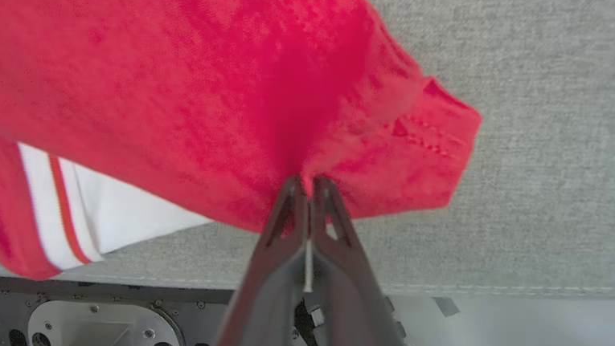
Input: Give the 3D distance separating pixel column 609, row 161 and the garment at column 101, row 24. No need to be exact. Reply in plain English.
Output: Straight-line distance, pixel column 609, row 161 to the garment at column 101, row 24: 16 cm.
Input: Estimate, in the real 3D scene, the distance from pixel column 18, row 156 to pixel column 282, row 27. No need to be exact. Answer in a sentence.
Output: In the real scene, pixel column 18, row 156 and pixel column 282, row 27 are separated by 10 cm, point to point.
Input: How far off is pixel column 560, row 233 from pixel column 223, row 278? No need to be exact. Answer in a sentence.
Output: Pixel column 223, row 278 and pixel column 560, row 233 sit about 12 cm from each other.
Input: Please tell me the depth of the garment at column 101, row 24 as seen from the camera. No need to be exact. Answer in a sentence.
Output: As far as I can tell, the garment at column 101, row 24 is 10 cm from the camera.
